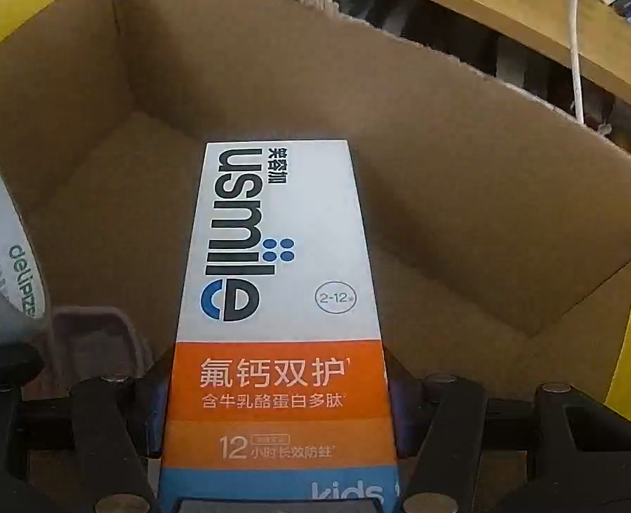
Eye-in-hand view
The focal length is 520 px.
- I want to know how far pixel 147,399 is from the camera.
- 102mm or so.
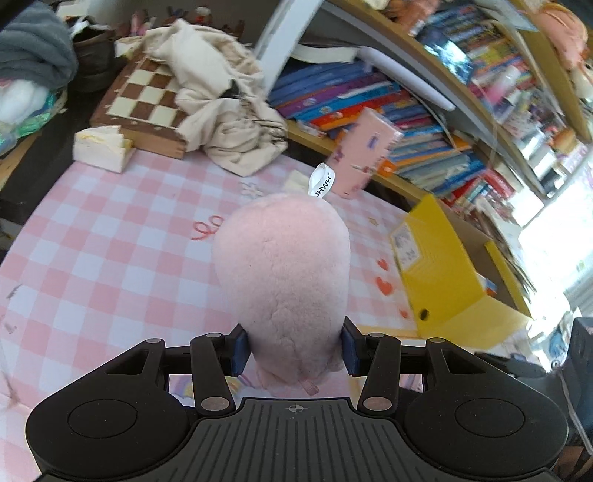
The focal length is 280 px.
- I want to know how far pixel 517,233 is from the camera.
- 740mm or so.
